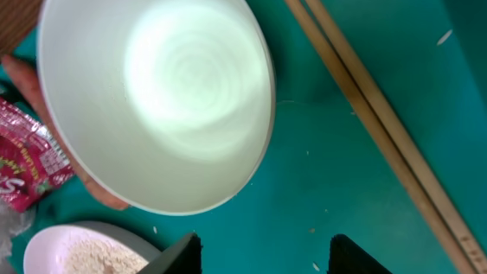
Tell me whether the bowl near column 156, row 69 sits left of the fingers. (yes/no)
Yes
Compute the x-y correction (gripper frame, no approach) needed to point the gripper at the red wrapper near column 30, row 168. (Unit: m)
Shift 0.179 meters to the left and 0.033 meters down.
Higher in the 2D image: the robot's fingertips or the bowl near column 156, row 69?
The bowl near column 156, row 69 is higher in the 2D image.
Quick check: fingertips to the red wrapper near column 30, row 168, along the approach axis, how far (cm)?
The red wrapper near column 30, row 168 is 11.2 centimeters ahead.
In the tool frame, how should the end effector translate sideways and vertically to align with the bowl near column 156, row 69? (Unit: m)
The in-plane displacement from the gripper axis to the bowl near column 156, row 69 amounts to 0.062 meters to the left and 0.044 meters up.
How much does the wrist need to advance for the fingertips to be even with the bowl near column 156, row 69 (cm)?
Estimated 9.1 centimeters.
